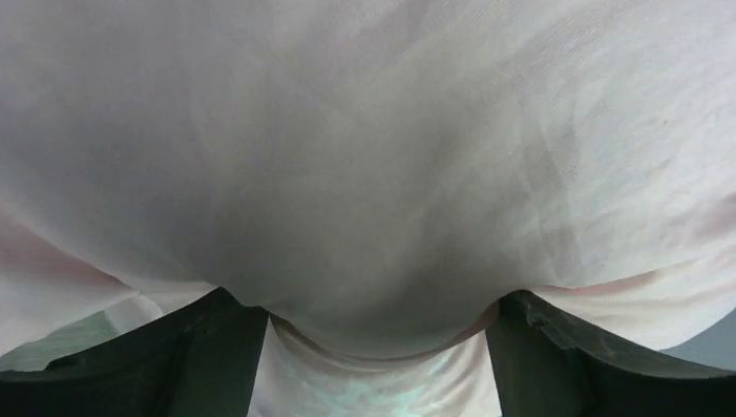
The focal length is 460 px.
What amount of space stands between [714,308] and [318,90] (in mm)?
165

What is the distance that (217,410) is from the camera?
0.095 m

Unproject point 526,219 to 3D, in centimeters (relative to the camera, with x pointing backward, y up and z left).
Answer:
(-11.5, -0.3, -4.1)

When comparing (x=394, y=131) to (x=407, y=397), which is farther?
(x=407, y=397)

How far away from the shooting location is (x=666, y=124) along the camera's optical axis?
0.356 feet

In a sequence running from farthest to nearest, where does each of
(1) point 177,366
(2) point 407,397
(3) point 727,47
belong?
(2) point 407,397 > (3) point 727,47 > (1) point 177,366

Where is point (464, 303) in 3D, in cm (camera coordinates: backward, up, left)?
(-12.9, -2.7, -2.8)

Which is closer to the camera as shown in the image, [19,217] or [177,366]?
[177,366]

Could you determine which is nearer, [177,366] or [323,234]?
[177,366]

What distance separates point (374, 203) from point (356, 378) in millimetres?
73

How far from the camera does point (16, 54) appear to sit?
0.300 feet

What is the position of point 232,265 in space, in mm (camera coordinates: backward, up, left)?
(-121, -15, 36)

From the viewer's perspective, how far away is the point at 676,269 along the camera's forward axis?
5.49 inches

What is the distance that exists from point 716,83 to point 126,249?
0.152m

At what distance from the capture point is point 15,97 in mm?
95

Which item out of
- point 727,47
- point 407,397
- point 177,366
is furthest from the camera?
point 407,397

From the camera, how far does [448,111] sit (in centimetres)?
10.2

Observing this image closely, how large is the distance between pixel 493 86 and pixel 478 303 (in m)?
0.062

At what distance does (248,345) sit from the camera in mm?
116

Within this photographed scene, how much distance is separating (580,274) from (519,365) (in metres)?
0.044

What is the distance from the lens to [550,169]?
109 millimetres

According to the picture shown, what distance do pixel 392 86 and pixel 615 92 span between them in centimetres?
5.2

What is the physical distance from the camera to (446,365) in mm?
154
